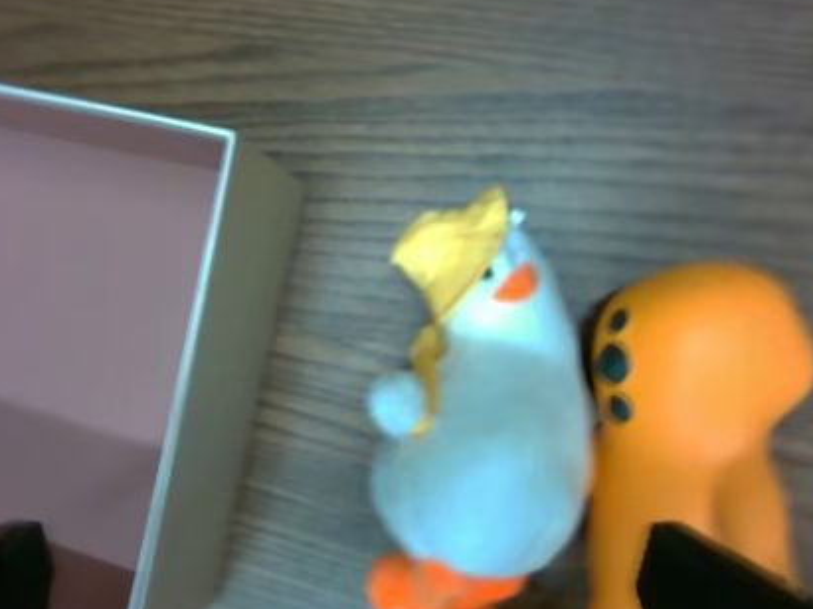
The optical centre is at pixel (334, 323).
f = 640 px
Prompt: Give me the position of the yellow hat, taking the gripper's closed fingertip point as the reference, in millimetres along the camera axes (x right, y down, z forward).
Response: (39, -61, 126)

